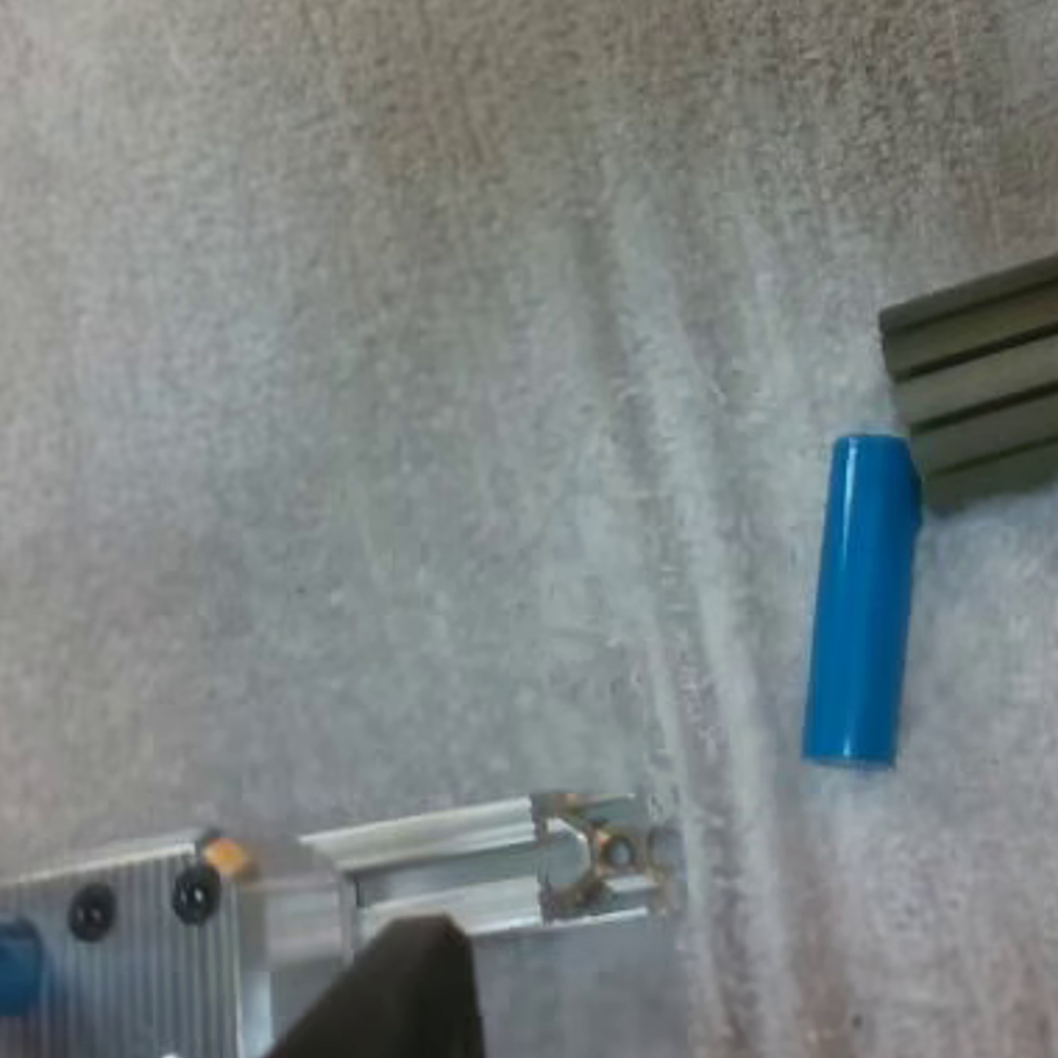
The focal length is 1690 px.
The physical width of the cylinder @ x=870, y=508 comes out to 0.7 inches.
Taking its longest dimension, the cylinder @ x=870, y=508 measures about 2.5 inches.
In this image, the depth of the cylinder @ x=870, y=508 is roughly 12.9 inches.
